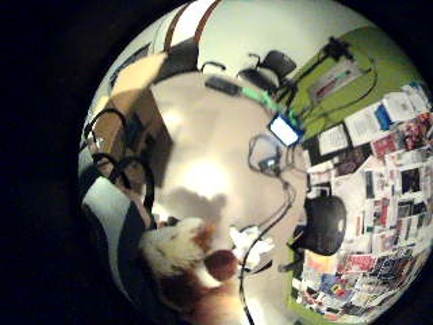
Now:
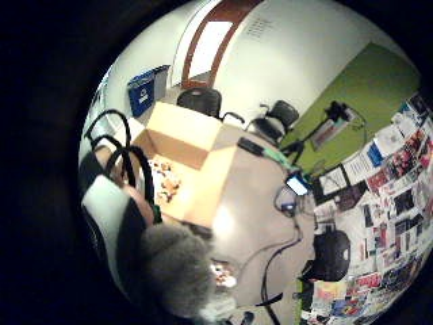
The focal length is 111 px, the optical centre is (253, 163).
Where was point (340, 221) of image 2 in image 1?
[337, 185]
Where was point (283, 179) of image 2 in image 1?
[266, 124]
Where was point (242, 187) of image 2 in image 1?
[206, 129]
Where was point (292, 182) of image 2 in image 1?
[277, 125]
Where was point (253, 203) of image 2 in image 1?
[218, 149]
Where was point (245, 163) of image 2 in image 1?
[215, 102]
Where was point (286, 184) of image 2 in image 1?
[268, 130]
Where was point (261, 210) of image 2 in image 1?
[229, 158]
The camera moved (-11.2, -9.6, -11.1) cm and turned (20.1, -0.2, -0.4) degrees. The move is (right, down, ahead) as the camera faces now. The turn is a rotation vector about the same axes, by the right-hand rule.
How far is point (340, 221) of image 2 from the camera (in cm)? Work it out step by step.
Match in image 1: (337, 185)
Lens distortion: too large to triangulate
Depth by eye ≈ 68.9 cm
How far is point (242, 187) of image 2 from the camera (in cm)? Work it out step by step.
Match in image 1: (206, 129)
Lens distortion: too large to triangulate
Depth by eye ≈ 47.9 cm
